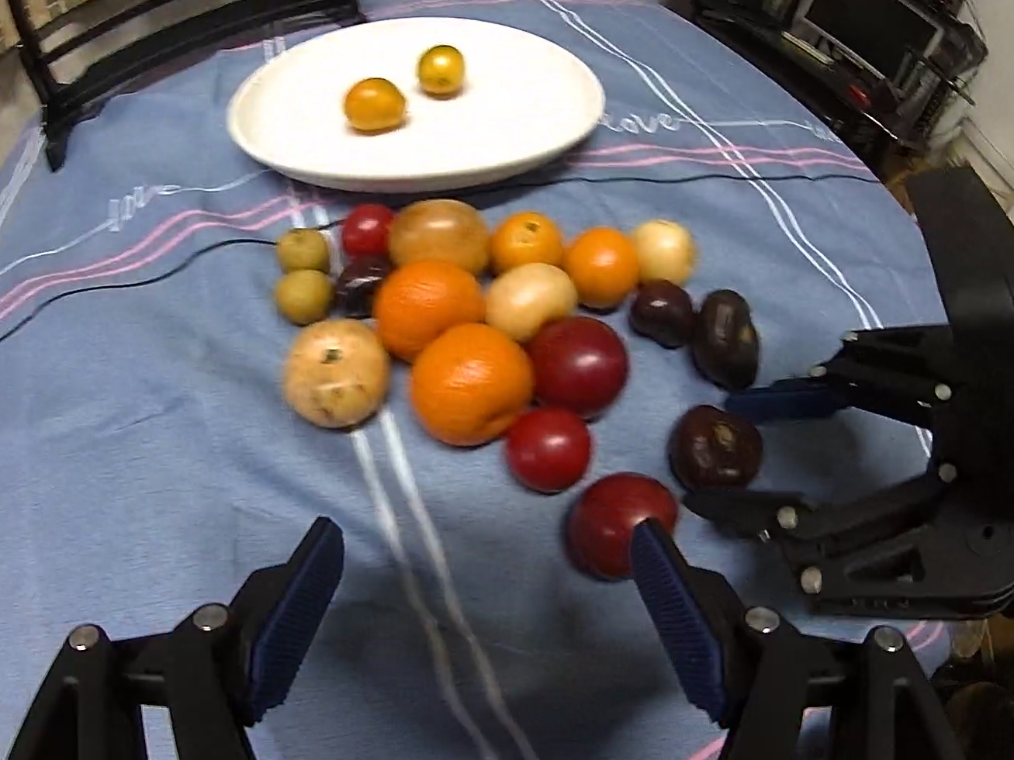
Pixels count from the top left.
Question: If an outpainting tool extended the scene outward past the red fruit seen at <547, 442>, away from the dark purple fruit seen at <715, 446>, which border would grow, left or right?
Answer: Left

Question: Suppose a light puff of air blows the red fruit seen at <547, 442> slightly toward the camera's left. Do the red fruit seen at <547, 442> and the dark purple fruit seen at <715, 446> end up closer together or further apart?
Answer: Further apart

